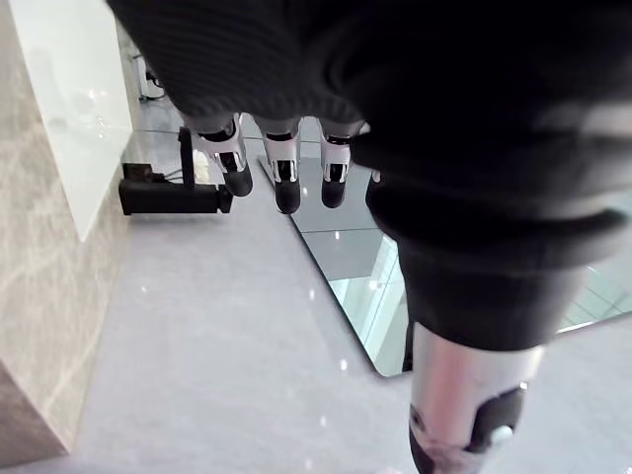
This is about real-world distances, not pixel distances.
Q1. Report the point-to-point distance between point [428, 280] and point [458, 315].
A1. 0.010 metres

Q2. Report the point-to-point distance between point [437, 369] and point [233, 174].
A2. 0.151 metres

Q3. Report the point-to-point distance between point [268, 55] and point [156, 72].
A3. 0.032 metres

